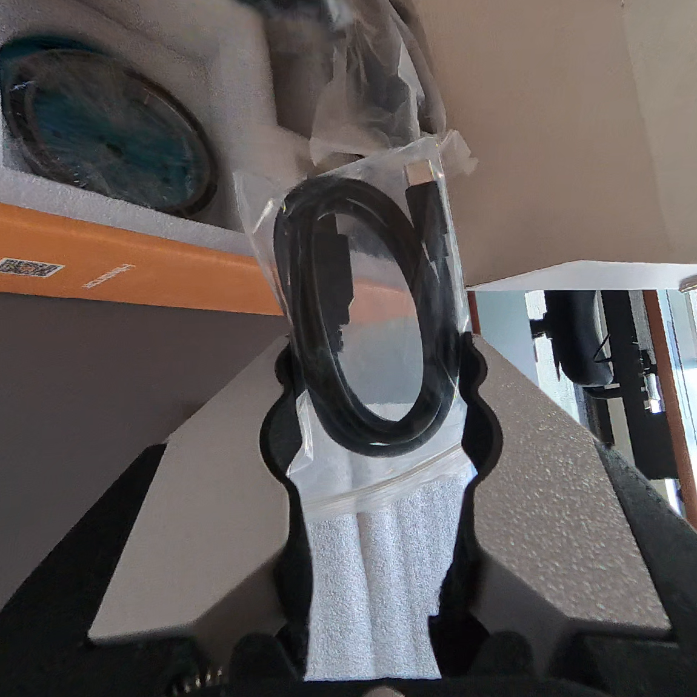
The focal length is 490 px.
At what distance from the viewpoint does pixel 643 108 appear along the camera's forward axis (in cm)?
50.1

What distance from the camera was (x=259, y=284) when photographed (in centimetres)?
25.2

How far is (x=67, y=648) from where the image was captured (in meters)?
0.061

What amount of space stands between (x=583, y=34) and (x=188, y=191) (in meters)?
0.444

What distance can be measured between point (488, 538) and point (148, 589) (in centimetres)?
4.9

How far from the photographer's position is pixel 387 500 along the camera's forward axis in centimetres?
37.7

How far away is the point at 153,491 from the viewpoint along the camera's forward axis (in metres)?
0.084

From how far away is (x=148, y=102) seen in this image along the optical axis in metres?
0.275

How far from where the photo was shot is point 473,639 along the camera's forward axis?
319 mm

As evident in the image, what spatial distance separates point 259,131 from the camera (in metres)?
0.273

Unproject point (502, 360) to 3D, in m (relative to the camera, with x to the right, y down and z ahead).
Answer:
(0.038, 0.004, 0.115)

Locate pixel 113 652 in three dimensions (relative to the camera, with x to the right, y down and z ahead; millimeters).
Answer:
(-29, 38, 60)

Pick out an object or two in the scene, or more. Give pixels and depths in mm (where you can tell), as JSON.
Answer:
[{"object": "coiled black cable", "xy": [362, 301]}, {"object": "round teal disc", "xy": [103, 131], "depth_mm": 255}]
